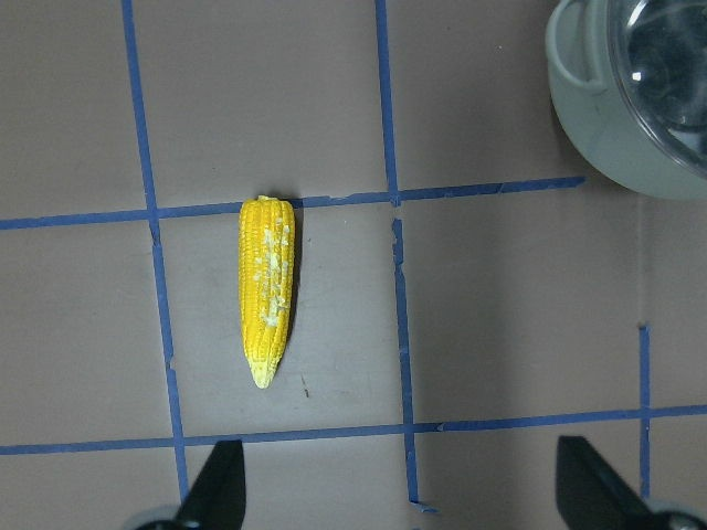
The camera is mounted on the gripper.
estimated 3D distance, point [560, 501] to point [61, 85] (inches) ... 21.3
Distance (point [74, 21], point [278, 135]) (inches) ... 8.6
distance from point [297, 295] to point [505, 460] (inches) ... 10.8
distance from camera to point [74, 21] (inches) ... 18.9
